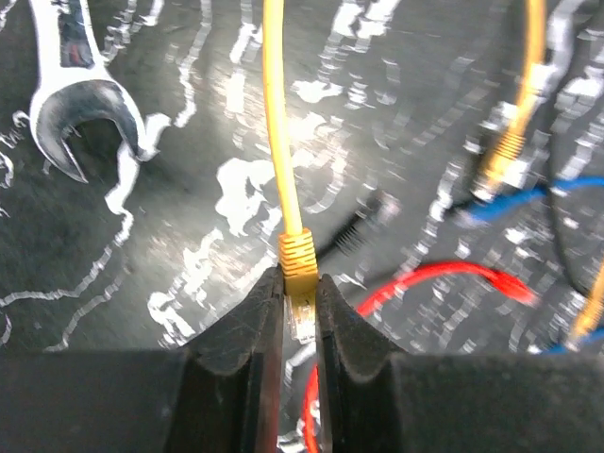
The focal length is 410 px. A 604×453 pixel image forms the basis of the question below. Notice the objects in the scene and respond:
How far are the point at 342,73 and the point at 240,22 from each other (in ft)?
0.189

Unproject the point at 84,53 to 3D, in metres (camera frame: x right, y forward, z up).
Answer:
(-0.090, 0.168, 0.071)

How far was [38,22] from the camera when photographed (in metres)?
0.161

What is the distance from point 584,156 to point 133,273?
31.8cm

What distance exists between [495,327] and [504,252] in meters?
0.068

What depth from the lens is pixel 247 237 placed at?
227 millimetres

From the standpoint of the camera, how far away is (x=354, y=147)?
0.231 m

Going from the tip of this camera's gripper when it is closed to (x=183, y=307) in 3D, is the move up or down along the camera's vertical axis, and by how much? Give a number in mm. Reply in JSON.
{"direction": "down", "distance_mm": 26}

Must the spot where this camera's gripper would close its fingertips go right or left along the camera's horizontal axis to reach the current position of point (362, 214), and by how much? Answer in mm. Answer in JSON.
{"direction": "right", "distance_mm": 38}

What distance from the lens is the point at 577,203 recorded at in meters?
0.312

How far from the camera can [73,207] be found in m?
0.192

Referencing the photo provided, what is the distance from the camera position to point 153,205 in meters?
0.204

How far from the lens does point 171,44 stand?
0.603 ft

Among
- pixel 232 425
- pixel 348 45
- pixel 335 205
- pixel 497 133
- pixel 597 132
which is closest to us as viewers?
pixel 232 425

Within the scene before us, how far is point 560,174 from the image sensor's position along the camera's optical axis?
295mm

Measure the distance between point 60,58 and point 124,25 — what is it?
30 mm

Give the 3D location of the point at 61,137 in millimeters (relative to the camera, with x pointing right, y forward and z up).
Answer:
(-102, 173, 38)

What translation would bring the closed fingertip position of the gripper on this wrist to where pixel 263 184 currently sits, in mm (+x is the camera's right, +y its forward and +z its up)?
(-19, 71, 42)

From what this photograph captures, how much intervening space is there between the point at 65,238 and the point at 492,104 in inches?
9.98

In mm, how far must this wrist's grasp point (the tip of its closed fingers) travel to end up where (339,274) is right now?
110

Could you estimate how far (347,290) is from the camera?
0.263 metres

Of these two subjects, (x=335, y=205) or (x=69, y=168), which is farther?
(x=335, y=205)

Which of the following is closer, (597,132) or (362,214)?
(362,214)

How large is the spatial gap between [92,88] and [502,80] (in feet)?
0.753

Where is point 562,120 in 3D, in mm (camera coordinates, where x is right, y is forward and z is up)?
(180, 279, 73)

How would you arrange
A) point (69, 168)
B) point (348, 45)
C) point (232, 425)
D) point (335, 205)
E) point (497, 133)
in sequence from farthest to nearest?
point (497, 133) → point (335, 205) → point (348, 45) → point (69, 168) → point (232, 425)

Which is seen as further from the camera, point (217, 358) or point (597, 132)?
point (597, 132)
